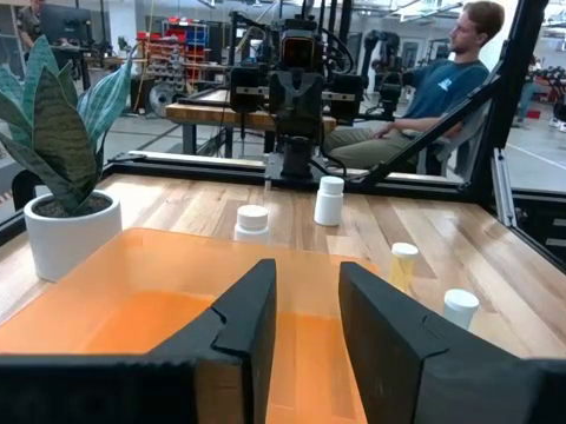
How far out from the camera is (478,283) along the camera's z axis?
475 millimetres

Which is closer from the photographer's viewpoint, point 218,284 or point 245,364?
point 245,364

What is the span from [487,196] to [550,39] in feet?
13.882

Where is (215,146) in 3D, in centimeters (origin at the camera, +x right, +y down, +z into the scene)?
(-38.2, -36.8, 214.7)

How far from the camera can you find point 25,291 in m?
0.386

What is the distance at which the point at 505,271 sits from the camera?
0.510 meters

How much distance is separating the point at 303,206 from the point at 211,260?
0.305 metres

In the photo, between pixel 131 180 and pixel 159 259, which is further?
pixel 131 180

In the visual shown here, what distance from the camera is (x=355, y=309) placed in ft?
0.289

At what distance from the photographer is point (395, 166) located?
759mm

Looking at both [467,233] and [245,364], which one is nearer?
[245,364]

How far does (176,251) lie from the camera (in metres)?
0.394

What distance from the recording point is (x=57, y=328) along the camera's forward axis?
28.6cm

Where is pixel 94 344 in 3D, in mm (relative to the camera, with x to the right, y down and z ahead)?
(-162, 114, 324)

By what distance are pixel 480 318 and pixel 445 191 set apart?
403mm

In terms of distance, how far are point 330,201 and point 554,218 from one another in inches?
19.80

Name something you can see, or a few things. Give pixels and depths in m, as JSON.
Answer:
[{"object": "table", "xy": [416, 229], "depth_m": 0.621}]

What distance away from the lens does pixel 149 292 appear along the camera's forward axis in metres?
0.402
